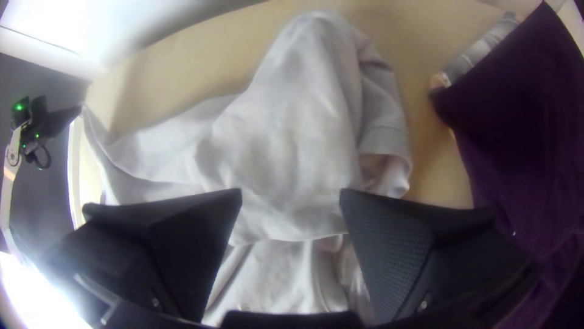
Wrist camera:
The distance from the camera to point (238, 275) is 7.1 inches.
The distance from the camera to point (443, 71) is 5.5 inches.
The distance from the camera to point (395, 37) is 6.2 inches.
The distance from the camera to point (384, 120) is 5.5 inches.
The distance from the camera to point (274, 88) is 4.8 inches.
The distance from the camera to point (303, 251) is 6.3 inches.
